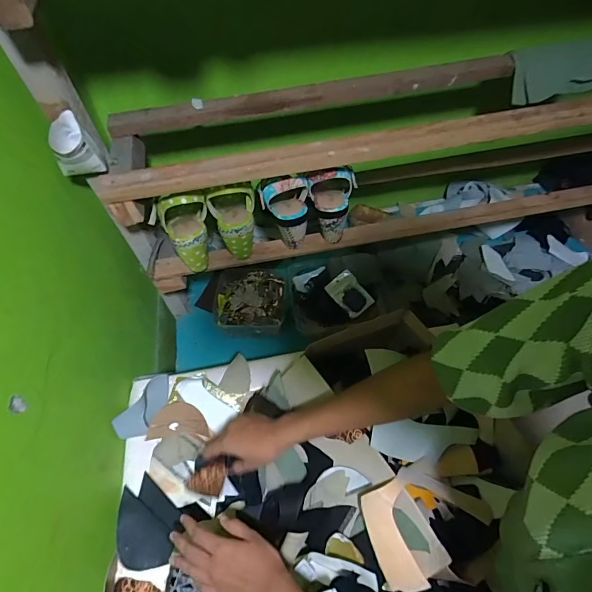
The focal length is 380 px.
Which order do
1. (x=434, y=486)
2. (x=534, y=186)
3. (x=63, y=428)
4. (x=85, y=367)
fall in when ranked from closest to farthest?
(x=63, y=428) → (x=434, y=486) → (x=85, y=367) → (x=534, y=186)

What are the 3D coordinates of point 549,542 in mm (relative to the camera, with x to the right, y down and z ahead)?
(184, 179, 277)

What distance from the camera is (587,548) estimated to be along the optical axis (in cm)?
24.8

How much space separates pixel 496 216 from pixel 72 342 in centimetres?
78.2

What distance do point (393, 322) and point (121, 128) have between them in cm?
55.9

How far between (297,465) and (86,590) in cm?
31.6

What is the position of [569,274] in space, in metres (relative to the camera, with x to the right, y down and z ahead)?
(0.214, -0.017, 0.299)

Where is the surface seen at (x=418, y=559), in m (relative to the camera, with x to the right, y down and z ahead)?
(0.149, 0.321, 0.466)

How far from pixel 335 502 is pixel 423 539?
0.403ft

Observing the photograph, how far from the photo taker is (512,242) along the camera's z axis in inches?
40.07

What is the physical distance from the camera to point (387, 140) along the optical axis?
0.58 m

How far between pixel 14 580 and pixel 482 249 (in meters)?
1.07

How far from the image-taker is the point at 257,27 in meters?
0.75

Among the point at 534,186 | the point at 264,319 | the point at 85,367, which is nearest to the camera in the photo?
the point at 85,367

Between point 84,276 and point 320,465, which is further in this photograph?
point 84,276

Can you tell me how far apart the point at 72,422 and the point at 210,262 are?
0.34m

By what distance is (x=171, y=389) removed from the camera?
0.68m

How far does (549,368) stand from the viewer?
0.30m

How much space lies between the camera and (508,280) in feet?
3.10

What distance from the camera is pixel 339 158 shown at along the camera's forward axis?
57.4 centimetres

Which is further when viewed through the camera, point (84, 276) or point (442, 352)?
point (84, 276)

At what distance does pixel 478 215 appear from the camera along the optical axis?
74.8cm

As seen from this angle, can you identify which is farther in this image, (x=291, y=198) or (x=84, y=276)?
(x=291, y=198)
